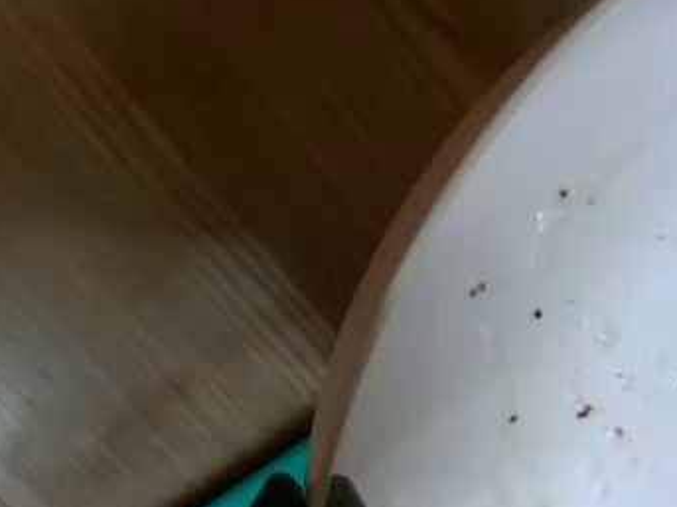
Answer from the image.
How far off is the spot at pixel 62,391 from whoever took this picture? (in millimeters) 282mm.
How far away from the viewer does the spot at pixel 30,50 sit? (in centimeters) It's roughly 25.1cm from the lens.
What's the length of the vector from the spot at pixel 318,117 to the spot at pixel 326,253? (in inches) Roughly 2.3in.
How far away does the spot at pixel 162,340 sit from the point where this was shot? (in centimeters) Maybe 28.4cm.
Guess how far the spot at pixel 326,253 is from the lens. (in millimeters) Depth: 285mm.
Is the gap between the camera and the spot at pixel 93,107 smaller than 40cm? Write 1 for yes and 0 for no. 1
